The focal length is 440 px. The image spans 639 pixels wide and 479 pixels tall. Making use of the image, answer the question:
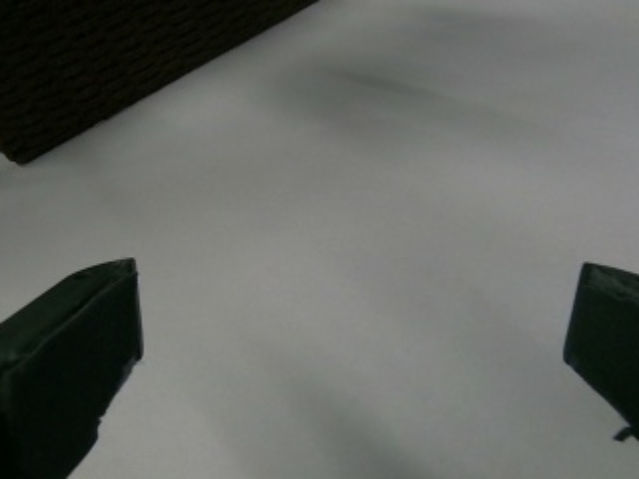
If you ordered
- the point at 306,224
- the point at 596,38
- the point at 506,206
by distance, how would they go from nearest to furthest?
the point at 506,206 → the point at 306,224 → the point at 596,38

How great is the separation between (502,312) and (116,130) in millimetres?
338

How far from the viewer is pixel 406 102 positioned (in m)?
0.30

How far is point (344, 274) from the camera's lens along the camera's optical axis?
21.1 centimetres

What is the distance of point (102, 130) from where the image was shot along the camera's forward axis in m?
0.38

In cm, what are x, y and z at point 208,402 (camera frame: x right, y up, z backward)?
(-4.7, -6.9, -18.2)

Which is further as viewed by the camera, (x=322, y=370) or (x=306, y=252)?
(x=306, y=252)

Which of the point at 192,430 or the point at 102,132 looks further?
the point at 102,132

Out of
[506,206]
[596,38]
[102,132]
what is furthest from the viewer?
[102,132]

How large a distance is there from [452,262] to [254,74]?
270 millimetres

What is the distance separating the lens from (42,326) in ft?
0.20

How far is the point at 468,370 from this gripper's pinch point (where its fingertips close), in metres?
0.09

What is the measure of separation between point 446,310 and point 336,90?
21.0 centimetres

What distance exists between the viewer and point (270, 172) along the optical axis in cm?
28.0

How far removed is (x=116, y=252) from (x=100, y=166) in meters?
0.11

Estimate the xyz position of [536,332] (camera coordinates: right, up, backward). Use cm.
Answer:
(8.4, -3.6, -17.0)

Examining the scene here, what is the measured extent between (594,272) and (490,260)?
12.0 centimetres

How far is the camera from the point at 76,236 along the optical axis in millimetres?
280

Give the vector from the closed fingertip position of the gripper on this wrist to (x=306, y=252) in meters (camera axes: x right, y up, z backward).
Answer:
(-0.013, 0.000, -0.114)

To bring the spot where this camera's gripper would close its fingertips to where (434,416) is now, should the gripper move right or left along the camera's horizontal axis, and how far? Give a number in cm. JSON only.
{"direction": "right", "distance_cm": 3.5}

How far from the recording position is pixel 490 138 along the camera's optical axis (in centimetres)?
25.5

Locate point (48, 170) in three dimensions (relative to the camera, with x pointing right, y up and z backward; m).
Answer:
(-0.222, 0.057, -0.349)

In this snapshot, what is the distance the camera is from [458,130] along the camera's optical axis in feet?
0.87

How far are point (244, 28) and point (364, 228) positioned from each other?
12.09 inches

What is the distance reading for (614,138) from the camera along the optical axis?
0.762ft

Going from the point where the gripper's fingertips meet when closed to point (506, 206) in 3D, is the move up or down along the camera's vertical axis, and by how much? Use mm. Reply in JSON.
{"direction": "up", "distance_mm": 23}

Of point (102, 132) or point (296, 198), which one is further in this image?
point (102, 132)
